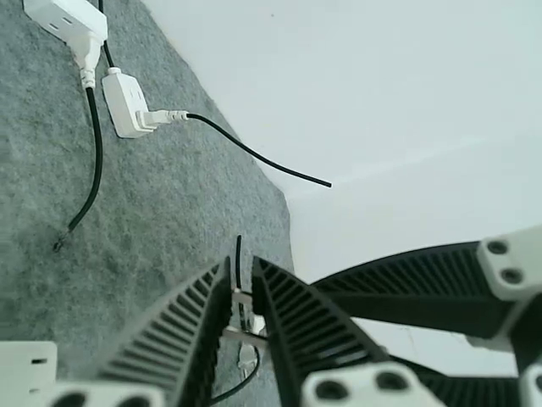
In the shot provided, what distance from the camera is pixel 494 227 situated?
1.835 feet

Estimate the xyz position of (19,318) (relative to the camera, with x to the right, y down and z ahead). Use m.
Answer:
(-0.111, 0.054, 0.176)

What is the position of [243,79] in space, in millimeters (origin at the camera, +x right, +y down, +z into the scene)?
(-23, -147, 470)

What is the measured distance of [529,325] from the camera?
0.397 feet

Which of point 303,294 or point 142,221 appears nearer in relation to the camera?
point 303,294

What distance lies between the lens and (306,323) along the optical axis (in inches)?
3.71

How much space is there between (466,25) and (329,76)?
6.17 inches

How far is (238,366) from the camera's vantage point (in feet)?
1.226

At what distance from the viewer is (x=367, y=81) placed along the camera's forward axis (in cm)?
48.3

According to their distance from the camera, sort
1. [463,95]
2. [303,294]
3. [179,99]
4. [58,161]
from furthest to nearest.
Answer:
[463,95] > [179,99] > [58,161] > [303,294]

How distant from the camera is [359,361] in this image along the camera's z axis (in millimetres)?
81

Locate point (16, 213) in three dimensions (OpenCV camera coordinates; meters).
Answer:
(-0.116, 0.007, 0.183)

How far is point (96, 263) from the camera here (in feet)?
0.738

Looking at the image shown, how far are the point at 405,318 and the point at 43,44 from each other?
225 mm

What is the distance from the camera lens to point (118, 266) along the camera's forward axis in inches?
9.56

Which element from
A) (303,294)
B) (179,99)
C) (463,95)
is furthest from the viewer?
(463,95)

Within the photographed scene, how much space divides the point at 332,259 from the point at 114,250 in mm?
456

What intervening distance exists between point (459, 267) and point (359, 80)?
394mm

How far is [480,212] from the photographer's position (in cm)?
56.9

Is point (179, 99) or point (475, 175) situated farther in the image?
point (475, 175)

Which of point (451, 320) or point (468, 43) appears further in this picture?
point (468, 43)

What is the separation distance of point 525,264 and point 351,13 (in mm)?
363

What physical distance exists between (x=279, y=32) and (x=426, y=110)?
0.236 metres
